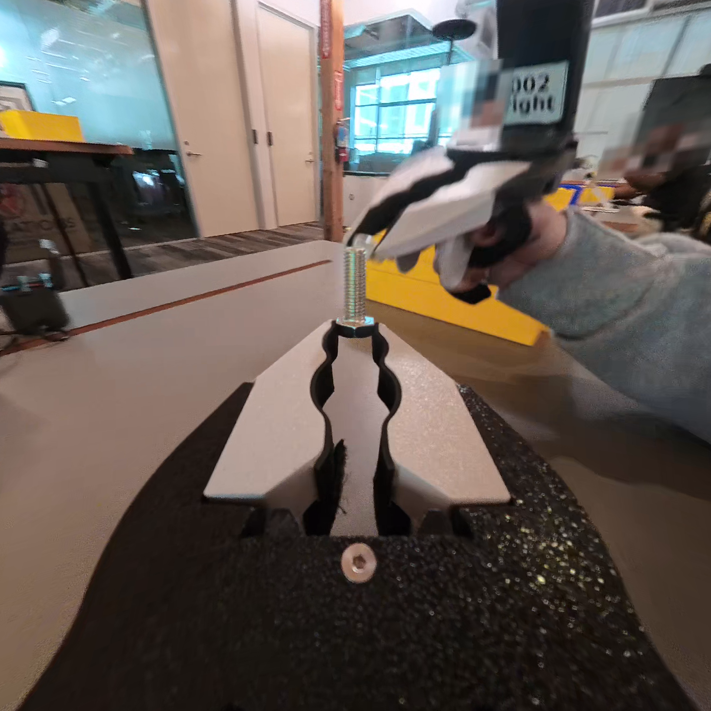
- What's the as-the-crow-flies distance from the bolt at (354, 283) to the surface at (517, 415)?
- roughly 21.0 centimetres
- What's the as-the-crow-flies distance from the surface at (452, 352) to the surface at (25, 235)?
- roughly 403.9 centimetres
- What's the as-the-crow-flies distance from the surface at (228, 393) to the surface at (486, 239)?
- roughly 23.8 centimetres
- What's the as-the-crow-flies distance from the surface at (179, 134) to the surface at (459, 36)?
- roughly 292.6 centimetres
